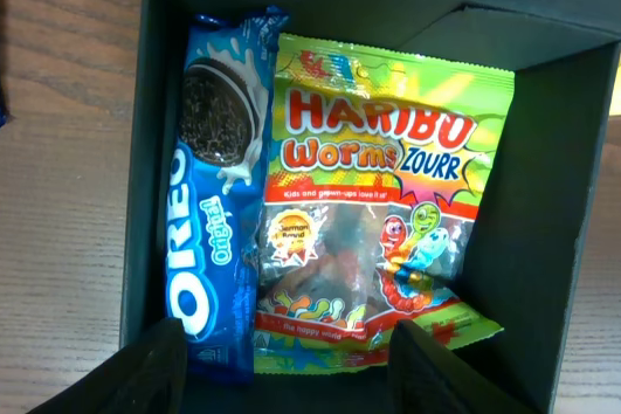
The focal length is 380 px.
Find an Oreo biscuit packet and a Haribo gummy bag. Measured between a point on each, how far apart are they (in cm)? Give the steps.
Oreo biscuit packet: at (214, 192), depth ≈ 17.2 cm
Haribo gummy bag: at (375, 192), depth ≈ 20.6 cm
Offset in the image plane ≈ 8.1 cm
Depth offset = 20.6 - 17.2 = 3.4 cm
Total distance = sqrt(offset in the image plane^2 + depth offset^2) = sqrt(8.1^2 + 3.4^2) = 8.8 cm
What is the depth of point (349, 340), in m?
0.205
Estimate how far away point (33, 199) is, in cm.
19.7
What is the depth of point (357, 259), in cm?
21.3
